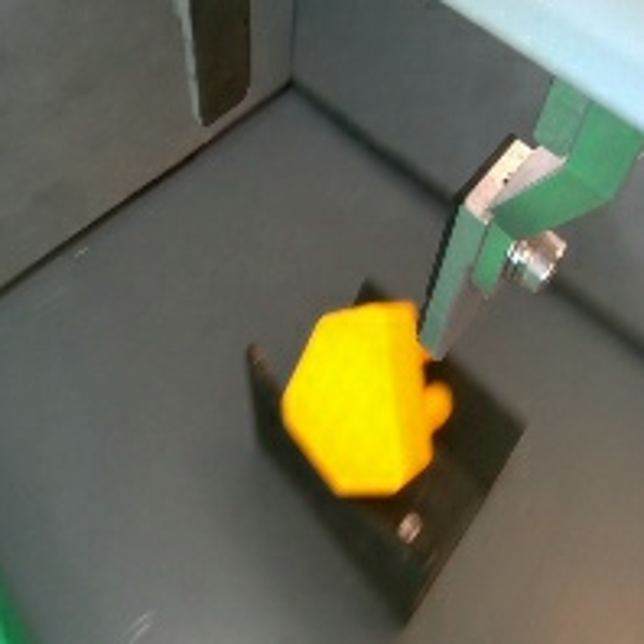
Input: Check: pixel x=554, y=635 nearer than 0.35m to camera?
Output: yep
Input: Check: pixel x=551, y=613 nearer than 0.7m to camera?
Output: yep
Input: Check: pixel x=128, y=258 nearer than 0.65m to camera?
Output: yep
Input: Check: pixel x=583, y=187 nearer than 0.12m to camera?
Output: yep
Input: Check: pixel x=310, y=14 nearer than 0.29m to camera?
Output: nope
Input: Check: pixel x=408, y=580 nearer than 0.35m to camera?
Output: yep
